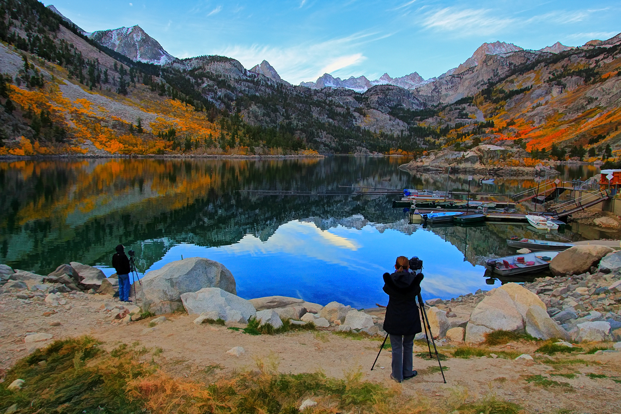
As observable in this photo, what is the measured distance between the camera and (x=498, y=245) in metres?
29.5

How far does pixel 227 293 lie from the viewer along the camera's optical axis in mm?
12406

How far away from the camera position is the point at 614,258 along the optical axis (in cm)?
1841

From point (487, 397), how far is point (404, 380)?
4.84 ft

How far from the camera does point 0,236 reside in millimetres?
25672

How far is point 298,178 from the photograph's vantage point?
77812mm

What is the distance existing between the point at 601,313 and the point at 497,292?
12.4ft

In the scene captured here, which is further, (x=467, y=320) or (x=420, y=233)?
(x=420, y=233)

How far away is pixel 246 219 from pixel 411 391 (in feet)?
102

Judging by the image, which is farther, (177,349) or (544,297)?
(544,297)

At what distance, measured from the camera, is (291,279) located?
20.1 metres

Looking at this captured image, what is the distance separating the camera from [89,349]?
26.1 ft

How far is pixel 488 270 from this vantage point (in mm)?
22281

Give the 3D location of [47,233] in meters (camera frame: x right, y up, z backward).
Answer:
(-19.93, -2.04, -27.08)

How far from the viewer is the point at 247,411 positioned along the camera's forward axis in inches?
225

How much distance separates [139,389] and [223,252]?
1873 cm

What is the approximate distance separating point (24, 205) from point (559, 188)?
63606 mm

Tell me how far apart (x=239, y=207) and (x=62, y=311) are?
31.0 m

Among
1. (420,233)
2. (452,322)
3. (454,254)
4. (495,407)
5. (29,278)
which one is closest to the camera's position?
(495,407)

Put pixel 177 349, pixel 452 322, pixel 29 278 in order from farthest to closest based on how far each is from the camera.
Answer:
pixel 29 278, pixel 452 322, pixel 177 349

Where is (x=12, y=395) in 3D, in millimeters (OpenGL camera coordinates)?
(-5017, -3181, -6020)

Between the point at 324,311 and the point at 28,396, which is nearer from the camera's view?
the point at 28,396

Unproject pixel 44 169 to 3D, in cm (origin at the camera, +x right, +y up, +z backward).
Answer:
(-5327, 747, -7150)
